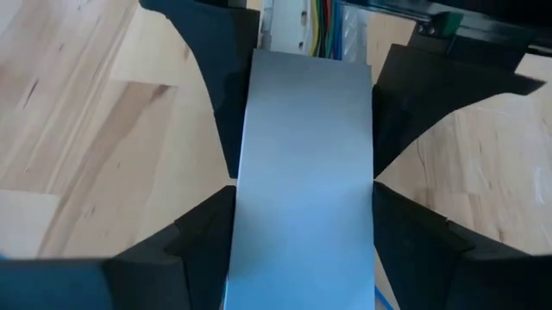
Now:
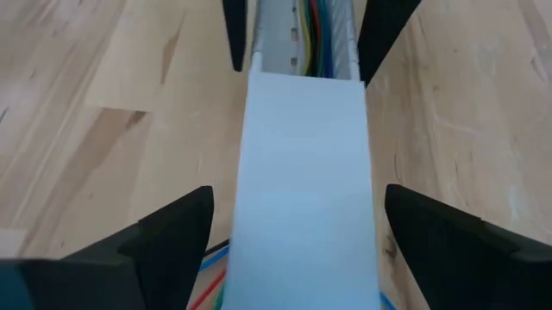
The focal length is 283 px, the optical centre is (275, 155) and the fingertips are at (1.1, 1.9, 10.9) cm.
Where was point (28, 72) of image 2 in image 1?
[56, 45]
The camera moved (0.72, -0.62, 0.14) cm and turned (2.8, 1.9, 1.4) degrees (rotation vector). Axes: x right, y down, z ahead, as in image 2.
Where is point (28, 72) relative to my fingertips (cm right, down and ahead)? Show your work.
Same point in image 1: (56, 45)
Lens distortion: small
With the camera's turn undone = (56, 45) rotated by (-2.8, -1.9, -1.4) degrees = (42, 63)
Disparity in x = 42 - 28 = 14 px
Pixels from centre = 42 - 275 = -233 px
Depth = (focal length * move right - pixels from centre * move ahead) / disparity = (283 * 0.72 - (-233) * 0.14) / 14 = (203.76 - (-32.62)) / 14 = 236.38 / 14 = 16.9 cm
Right of the camera ~ -14.9 cm
Down from the camera ~ -5.0 cm
Offset = (right, down, depth) - fingertips = (-14.9, -5.0, 16.9) - (1.1, 1.9, 10.9) = (-16.0, -6.9, 6.0) cm
Is that point where the fingertips would close? no
